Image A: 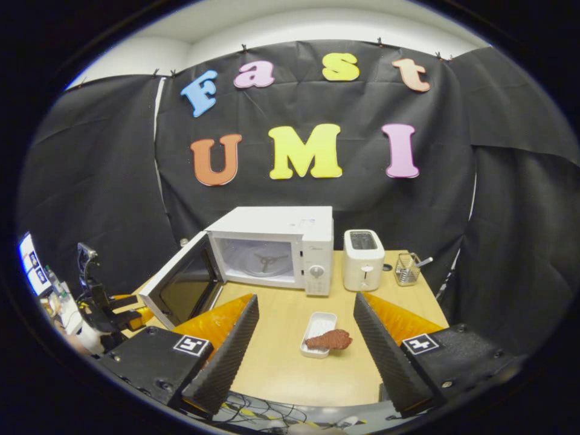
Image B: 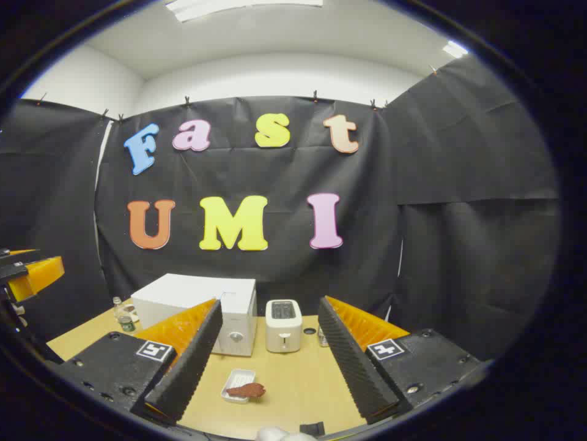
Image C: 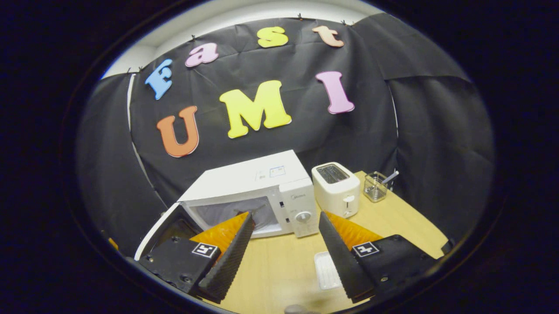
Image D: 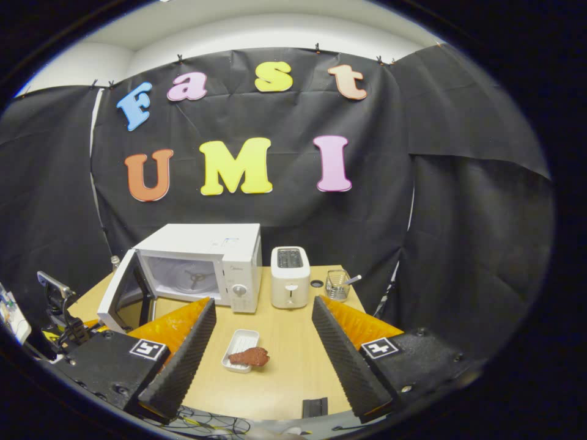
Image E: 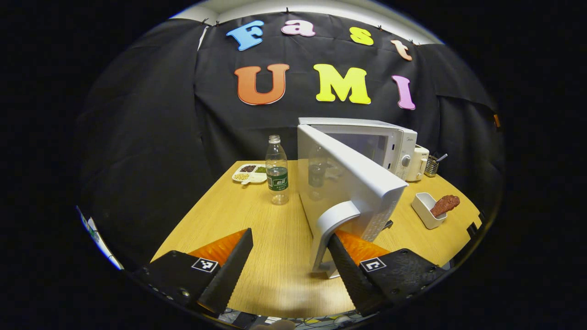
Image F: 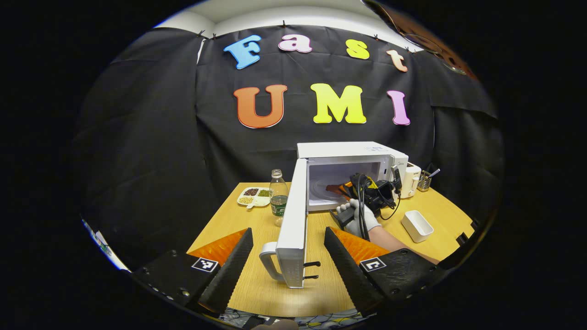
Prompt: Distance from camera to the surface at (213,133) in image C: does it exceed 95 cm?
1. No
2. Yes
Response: 1

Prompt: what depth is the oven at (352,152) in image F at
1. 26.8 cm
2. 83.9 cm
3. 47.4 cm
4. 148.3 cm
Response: 3

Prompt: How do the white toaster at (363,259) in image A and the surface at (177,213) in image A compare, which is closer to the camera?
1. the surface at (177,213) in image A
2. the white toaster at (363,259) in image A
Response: 2

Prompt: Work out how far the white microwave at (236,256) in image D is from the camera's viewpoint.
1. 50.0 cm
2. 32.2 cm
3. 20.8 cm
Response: 1

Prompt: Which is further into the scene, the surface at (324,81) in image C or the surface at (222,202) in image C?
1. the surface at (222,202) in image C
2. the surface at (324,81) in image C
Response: 2

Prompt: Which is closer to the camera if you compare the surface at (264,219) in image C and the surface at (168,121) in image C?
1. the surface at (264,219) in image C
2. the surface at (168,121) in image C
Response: 1

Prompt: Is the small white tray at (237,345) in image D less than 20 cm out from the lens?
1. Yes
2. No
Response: 2

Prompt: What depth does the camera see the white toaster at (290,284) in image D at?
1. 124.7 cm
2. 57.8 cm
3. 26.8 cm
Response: 2

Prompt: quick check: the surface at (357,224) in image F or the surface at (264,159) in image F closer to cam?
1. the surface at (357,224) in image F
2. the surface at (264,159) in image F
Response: 1

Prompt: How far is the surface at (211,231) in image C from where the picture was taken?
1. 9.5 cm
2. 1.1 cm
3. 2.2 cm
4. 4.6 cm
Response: 1

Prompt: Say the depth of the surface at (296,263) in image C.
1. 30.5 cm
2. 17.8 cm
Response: 1

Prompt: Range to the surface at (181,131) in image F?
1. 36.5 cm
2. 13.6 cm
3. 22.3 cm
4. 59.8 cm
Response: 4

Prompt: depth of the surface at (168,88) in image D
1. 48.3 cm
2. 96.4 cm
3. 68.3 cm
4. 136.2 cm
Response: 3

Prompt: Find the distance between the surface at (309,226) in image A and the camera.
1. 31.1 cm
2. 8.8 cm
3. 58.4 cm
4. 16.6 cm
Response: 3

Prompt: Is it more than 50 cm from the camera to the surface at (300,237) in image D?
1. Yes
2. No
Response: 1

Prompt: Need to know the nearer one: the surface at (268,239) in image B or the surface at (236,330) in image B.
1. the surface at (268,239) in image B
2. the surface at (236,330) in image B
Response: 2

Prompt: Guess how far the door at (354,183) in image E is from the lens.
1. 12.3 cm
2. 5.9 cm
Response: 1

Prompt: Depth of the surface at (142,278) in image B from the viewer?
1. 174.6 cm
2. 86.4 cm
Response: 2

